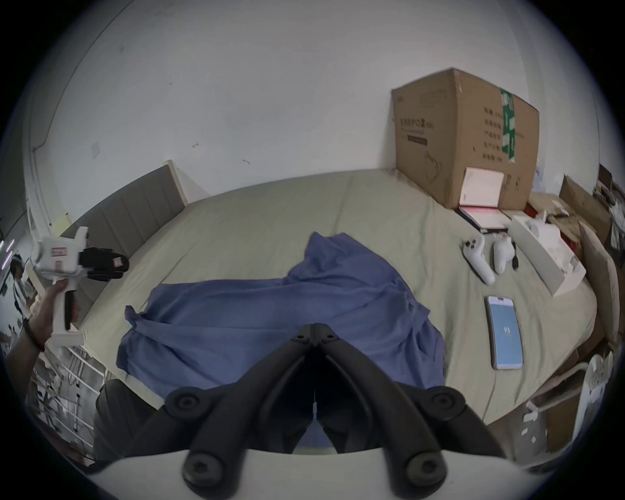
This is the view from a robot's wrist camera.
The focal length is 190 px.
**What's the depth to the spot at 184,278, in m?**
The spot at 184,278 sits about 0.437 meters away.

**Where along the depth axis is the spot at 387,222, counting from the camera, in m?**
Somewhere near 0.498 meters.

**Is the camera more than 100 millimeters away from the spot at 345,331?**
yes

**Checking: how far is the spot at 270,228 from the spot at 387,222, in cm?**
35.5 centimeters or so.

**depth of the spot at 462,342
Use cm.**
20.2 centimeters or so.

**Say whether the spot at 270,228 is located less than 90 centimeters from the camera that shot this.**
yes

